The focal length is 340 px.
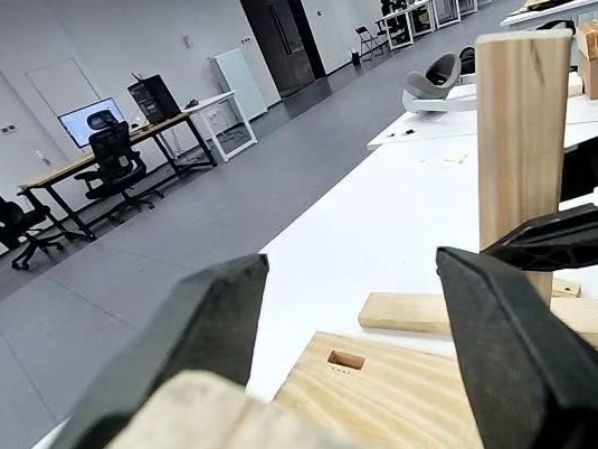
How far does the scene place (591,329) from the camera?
0.226m

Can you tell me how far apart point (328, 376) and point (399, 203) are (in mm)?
337

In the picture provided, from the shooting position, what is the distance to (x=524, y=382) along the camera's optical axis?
0.169 ft

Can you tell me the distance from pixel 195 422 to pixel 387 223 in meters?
0.478

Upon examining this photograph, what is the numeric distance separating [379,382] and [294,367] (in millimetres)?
82

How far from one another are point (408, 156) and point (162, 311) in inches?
27.19

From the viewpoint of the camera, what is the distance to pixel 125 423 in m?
0.051

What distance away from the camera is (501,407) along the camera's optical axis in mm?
59

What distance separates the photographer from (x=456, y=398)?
227 millimetres

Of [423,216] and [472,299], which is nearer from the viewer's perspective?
[472,299]

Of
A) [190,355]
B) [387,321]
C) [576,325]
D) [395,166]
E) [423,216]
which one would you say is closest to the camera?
[190,355]

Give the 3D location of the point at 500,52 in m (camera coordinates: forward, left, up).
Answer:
(0.152, -0.091, 0.078)

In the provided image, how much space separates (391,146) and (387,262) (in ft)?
1.399

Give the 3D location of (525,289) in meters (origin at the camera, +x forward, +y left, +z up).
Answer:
(0.062, -0.045, -0.013)

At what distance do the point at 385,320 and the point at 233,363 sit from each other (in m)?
0.277

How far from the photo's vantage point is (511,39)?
0.488 feet

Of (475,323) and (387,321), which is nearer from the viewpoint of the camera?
(475,323)

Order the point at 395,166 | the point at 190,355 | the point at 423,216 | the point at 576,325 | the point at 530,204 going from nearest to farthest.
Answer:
the point at 190,355 < the point at 530,204 < the point at 576,325 < the point at 423,216 < the point at 395,166

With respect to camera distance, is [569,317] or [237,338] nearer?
[237,338]

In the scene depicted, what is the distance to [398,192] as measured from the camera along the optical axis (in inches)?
22.63

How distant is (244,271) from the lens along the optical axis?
85 millimetres

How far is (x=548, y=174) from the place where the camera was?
0.156m

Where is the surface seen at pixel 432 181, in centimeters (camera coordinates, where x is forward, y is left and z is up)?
(56.4, -22.7, 7.2)
